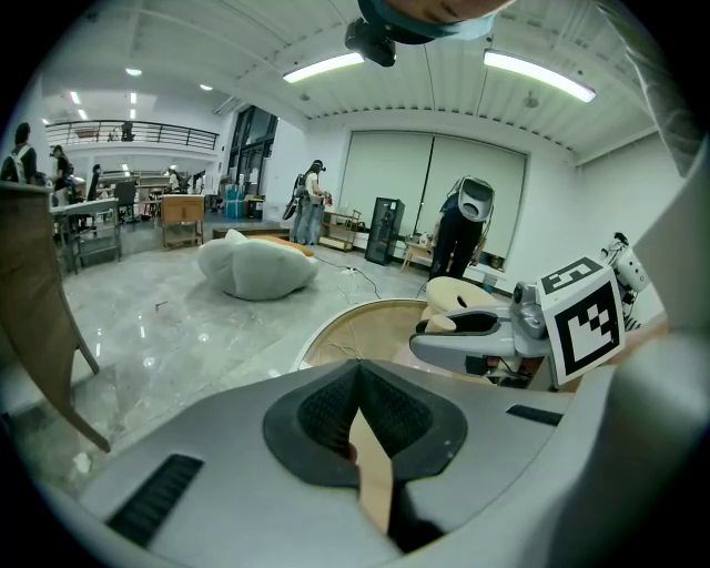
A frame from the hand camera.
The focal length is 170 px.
Please verify whether the lens is less than 1.8 metres from the surface at (290,221). Answer yes or no.
No

What depth would a depth sensor at the camera report for the surface at (312,234)?
Measured from the camera, the surface at (312,234) is 3.25 metres away.

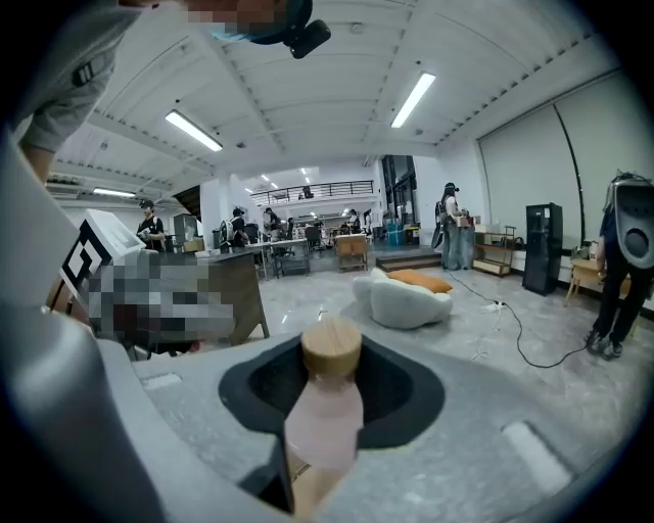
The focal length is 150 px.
Please verify whether the lens is less than 1.2 metres from the surface at (274,283). Answer yes or no.
No

What depth would a depth sensor at the camera report for the surface at (438,198)?
Measured from the camera, the surface at (438,198) is 3.54 metres away.

